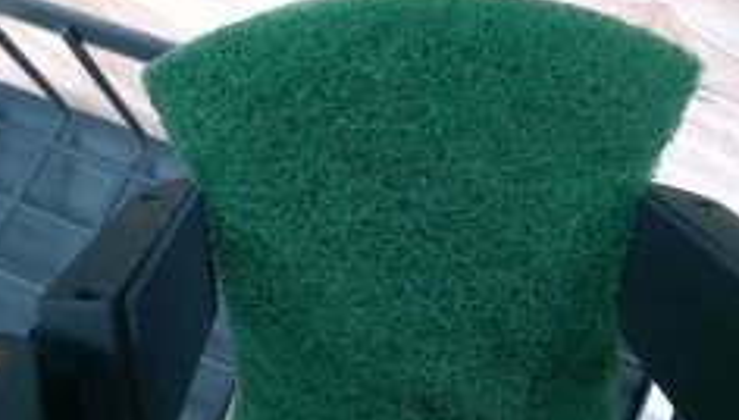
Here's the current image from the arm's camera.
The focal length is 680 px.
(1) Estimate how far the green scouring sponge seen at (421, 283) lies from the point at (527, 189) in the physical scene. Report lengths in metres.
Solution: 0.019 m
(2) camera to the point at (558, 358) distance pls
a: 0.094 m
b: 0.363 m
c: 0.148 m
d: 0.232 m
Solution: a
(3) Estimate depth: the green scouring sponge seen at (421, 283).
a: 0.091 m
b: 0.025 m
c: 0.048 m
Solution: a
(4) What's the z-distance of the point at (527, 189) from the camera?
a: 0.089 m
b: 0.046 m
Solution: a
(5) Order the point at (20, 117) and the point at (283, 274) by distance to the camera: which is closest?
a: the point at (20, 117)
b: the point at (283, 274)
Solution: b
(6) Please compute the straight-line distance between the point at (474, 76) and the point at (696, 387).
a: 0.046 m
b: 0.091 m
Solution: a
